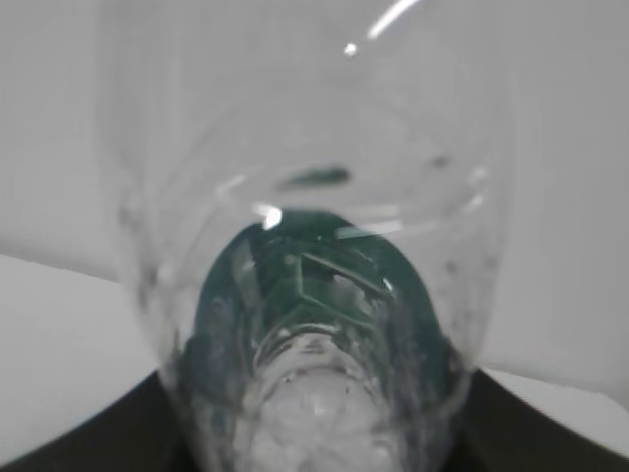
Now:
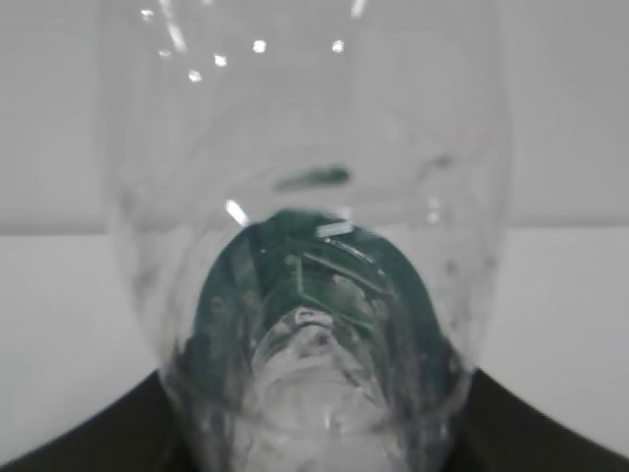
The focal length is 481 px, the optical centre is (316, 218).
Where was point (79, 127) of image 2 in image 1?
[81, 162]
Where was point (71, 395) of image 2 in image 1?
[8, 432]
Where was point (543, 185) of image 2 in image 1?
[488, 324]
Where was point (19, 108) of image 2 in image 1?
[28, 130]
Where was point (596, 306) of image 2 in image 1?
hidden
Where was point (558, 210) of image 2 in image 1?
[496, 349]
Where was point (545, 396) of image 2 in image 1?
out of view
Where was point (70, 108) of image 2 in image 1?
[78, 144]
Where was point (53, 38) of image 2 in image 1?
[85, 82]
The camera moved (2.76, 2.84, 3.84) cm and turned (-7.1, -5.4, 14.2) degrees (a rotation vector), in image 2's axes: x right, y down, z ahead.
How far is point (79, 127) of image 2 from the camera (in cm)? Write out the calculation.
Same point in image 1: (81, 162)
Lens distortion: small
With the camera's turn undone = (81, 162) rotated by (7.1, 5.4, -14.2) degrees = (118, 158)
Parallax in x = 118 - 79 = 39 px
Pixels from centre = 118 - 316 = -198 px
Depth = (focal length * move right - pixels from centre * move ahead) / parallax = (481 * 2.76 - (-198) * 3.84) / 39 = (1327.56 - (-760.32)) / 39 = 2087.88 / 39 = 53.5 cm
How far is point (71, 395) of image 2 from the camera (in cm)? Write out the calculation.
Same point in image 1: (8, 432)
Lens distortion: small
With the camera's turn undone = (8, 432) rotated by (7.1, 5.4, -14.2) degrees = (129, 412)
Parallax in x = 129 - 71 = 58 px
Pixels from centre = 129 - 316 = -187 px
Depth = (focal length * move right - pixels from centre * move ahead) / parallax = (481 * 2.76 - (-187) * 3.84) / 58 = (1327.56 - (-718.08)) / 58 = 2045.64 / 58 = 35.3 cm
